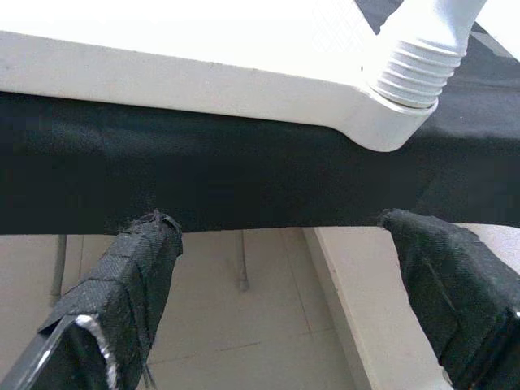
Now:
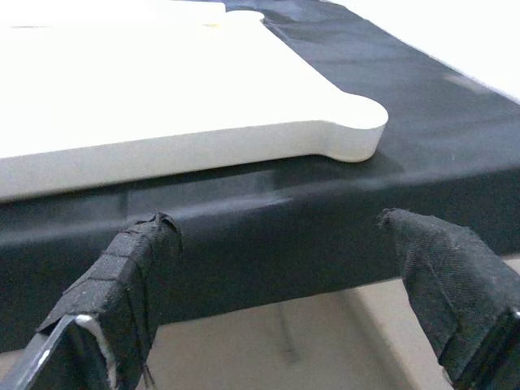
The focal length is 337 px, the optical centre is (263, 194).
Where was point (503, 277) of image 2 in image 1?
on the gripper
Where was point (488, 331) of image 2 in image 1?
on the gripper
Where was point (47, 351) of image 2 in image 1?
on the gripper
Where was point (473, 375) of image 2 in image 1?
on the gripper
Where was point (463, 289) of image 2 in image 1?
on the gripper
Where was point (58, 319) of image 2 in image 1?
on the gripper
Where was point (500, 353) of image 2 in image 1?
on the gripper
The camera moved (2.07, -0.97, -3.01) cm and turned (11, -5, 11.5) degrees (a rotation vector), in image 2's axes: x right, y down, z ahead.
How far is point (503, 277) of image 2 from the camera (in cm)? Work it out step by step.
In image 1: it moves with the camera, so can't triangulate
Depth by eye ≈ 6.5 cm
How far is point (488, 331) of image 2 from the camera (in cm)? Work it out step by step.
In image 1: it moves with the camera, so can't triangulate
Depth by eye ≈ 6.1 cm
